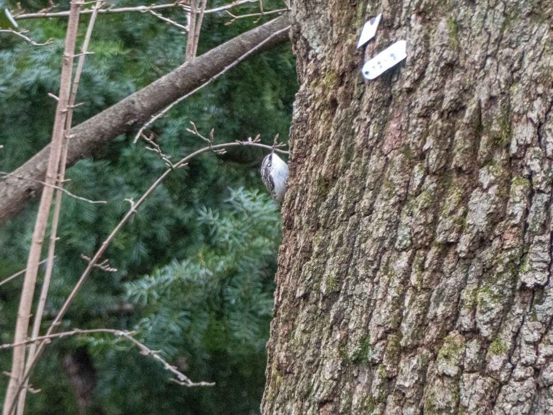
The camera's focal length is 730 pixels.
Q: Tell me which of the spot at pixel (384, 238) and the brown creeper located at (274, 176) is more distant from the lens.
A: The brown creeper located at (274, 176).
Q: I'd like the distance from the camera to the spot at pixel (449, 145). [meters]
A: 0.612 m.
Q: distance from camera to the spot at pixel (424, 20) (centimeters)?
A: 62.8 cm.
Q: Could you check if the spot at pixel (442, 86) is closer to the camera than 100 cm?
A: Yes.
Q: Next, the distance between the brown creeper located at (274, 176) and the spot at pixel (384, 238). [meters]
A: 0.411 m.
